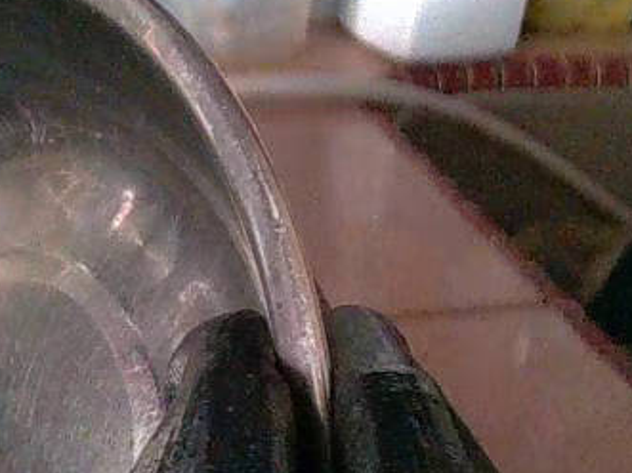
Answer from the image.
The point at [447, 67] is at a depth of 410 mm.
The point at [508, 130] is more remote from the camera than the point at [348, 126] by 64 mm.
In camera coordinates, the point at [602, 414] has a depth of 194 mm.
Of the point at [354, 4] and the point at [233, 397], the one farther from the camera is the point at [354, 4].
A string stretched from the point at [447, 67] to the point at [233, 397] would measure 361 mm.
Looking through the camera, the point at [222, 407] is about 69 mm away.
